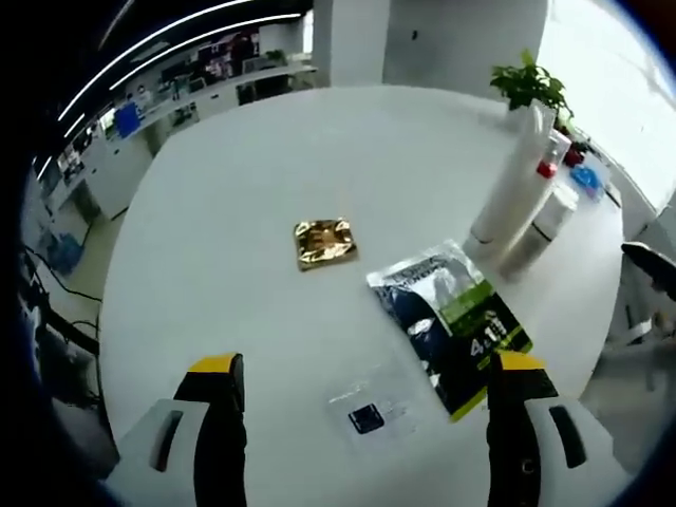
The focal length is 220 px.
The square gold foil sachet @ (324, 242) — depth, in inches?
~9.5 in
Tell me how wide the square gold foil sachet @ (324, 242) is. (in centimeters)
~6.0 cm
